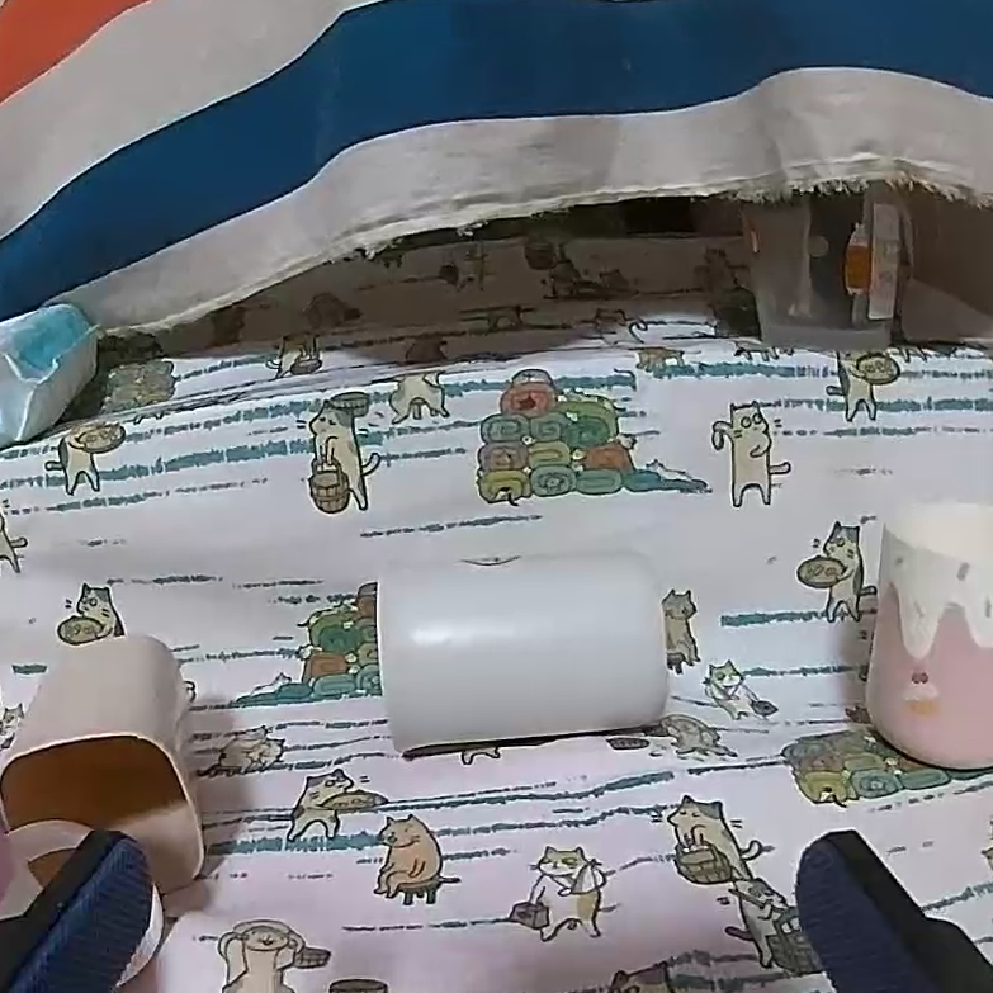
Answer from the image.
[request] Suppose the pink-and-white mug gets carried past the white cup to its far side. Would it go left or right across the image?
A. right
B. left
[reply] B. left
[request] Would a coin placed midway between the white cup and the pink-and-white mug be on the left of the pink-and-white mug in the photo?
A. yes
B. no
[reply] A. yes
